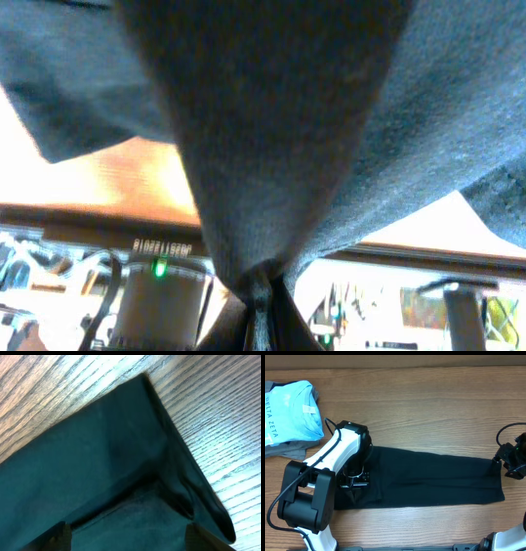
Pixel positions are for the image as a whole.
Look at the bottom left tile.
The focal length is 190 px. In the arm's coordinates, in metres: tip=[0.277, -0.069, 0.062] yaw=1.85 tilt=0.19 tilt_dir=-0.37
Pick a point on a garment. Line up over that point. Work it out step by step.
Garment: pixel (87, 468)
Going straight down, the gripper lands at: (138, 457)
Gap right in the image ≈ -0.043 m
Gap up in the image ≈ -0.016 m
Image right, in the arm's axes = (cos(yaw), sin(yaw)) = (cos(1.85), sin(1.85)) = (-0.276, 0.961)
Image up, in the arm's axes = (-sin(yaw), cos(yaw)) = (-0.961, -0.276)
Move = gap right · image right + gap up · image up = -0.043 · (-0.276, 0.961) + (-0.016) · (-0.961, -0.276) = (0.027, -0.037) m
Goal = tip + move = (0.277, -0.069) + (0.027, -0.037) = (0.304, -0.106) m
Distance to move = √(0.027² + (-0.037)²) = 0.046 m
Lined up before the move (within 0.02 m)? 0.046 ≥ 0.02, so no
